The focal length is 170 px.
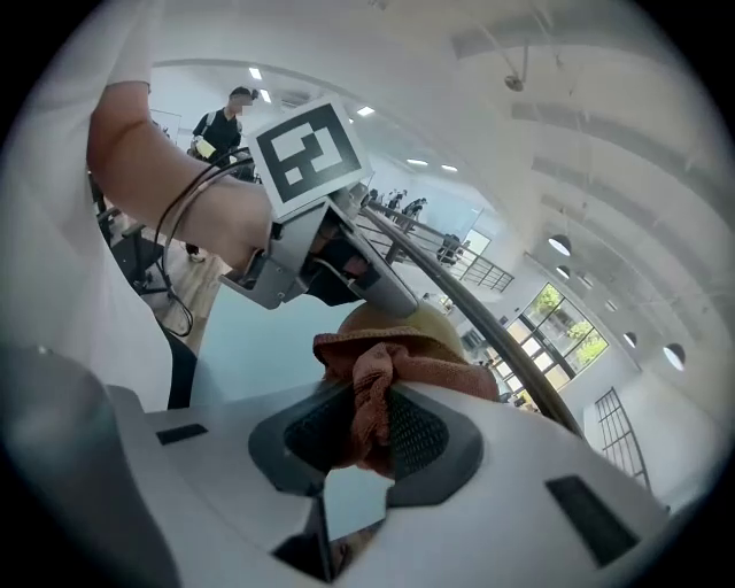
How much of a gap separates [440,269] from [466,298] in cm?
20.4

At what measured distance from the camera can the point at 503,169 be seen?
8.287 ft

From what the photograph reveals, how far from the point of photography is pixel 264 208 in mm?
110

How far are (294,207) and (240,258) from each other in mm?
72

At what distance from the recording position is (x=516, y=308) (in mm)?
5896

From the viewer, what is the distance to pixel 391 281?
0.144m

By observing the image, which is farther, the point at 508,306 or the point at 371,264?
the point at 508,306

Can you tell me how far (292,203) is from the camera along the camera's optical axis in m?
0.097

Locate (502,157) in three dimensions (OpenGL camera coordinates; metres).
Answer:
(2.616, 2.654, -2.336)

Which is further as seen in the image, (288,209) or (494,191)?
(494,191)

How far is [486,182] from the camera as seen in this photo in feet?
8.986

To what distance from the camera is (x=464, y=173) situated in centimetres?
255.4

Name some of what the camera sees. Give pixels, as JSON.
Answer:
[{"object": "soft rust cloth", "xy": [396, 363]}]

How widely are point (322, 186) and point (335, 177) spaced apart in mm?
10

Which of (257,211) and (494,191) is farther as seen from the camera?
(494,191)

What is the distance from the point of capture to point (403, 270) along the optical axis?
3.607 meters

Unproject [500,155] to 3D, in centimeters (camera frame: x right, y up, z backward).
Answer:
(252.6, 265.1, -229.5)

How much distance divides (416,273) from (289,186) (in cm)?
380.7
